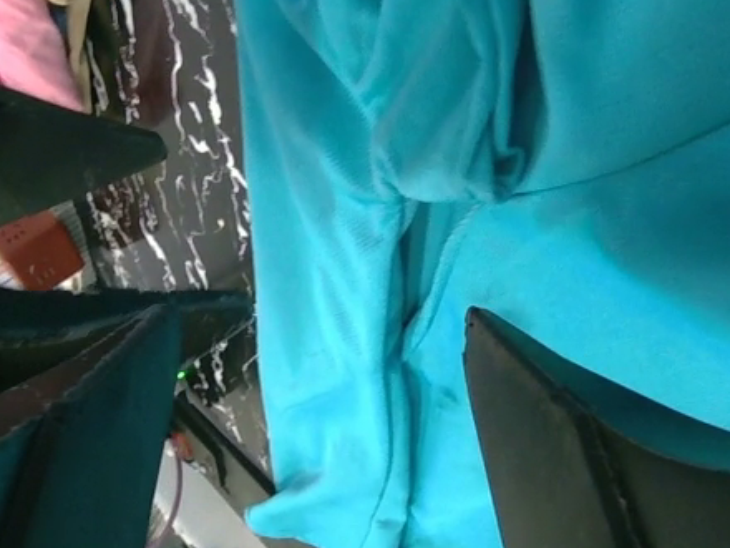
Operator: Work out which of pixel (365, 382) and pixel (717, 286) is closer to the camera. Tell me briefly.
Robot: Pixel (717, 286), I think.
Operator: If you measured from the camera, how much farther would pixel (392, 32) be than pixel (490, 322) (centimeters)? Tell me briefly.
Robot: Roughly 3.6 cm.
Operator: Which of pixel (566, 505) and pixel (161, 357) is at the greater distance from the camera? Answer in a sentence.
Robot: Pixel (161, 357) is the more distant one.
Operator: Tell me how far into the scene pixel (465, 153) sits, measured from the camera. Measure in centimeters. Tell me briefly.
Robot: Looks like 15.3 cm.
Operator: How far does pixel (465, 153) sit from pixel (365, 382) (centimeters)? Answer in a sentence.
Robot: The distance is about 14.8 cm.
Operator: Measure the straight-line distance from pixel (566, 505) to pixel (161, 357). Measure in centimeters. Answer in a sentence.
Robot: It's about 8.0 cm.
